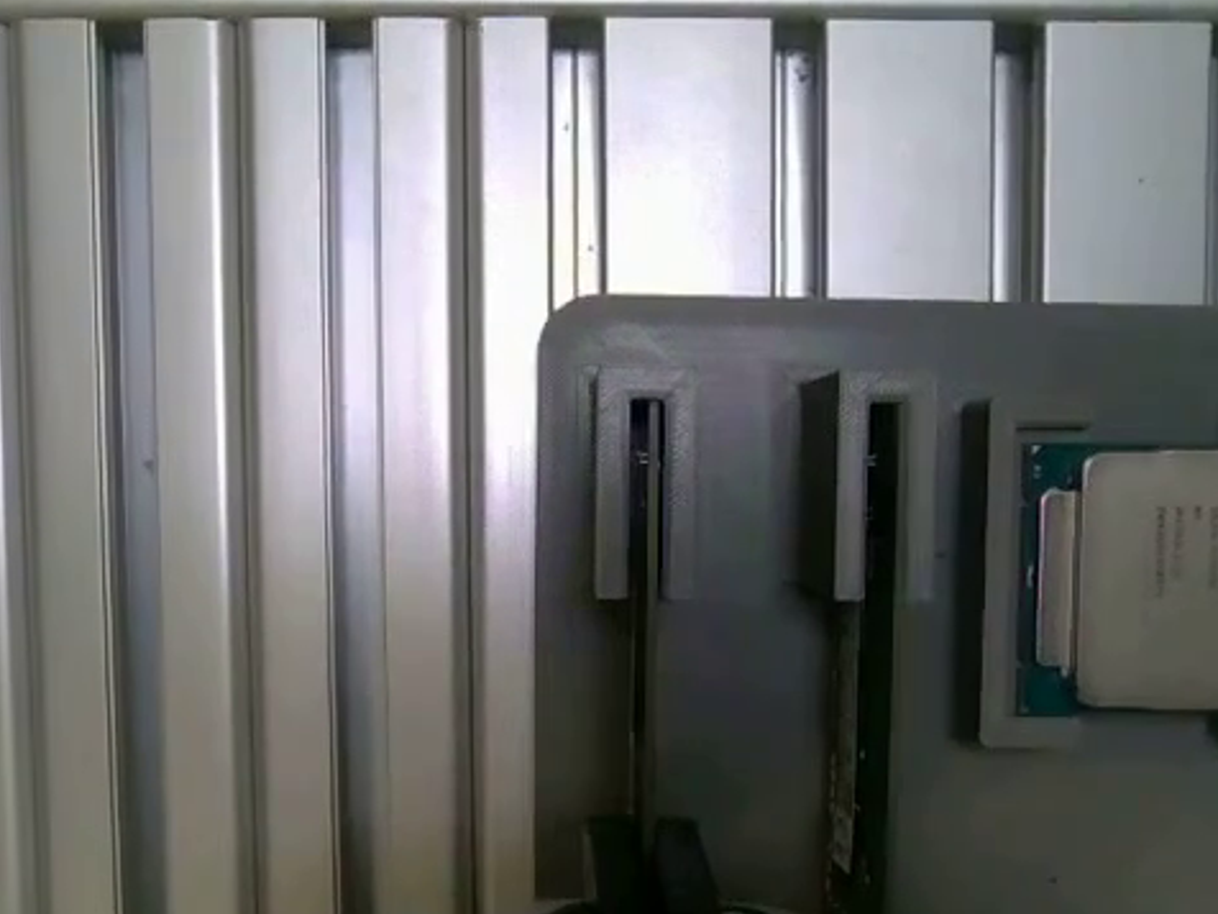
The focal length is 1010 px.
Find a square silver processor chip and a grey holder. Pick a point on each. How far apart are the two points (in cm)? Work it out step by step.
Square silver processor chip: pixel (1180, 579), depth: about 16.0 cm
Grey holder: pixel (745, 761), depth: about 17.4 cm
Offset across the image: about 7.5 cm
Depth offset = 17.4 - 16.0 = 1.4 cm
Straight-line distance = sqrt(offset across the image^2 + depth offset^2) = sqrt(7.5^2 + 1.4^2) = 7.6 cm
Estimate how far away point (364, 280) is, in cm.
18.1
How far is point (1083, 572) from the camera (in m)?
0.160
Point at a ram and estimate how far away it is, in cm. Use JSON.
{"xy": [640, 684], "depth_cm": 16.6}
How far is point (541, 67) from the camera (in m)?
0.179
